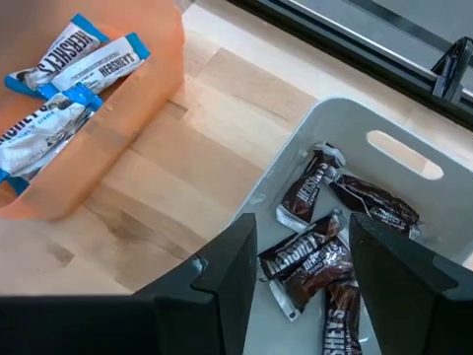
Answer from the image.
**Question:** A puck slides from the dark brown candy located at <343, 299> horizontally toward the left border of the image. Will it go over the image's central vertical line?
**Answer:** Yes

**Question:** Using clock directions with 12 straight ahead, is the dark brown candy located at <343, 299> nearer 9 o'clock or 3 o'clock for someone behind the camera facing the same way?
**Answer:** 3 o'clock

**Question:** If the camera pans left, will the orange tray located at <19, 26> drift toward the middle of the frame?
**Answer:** Yes

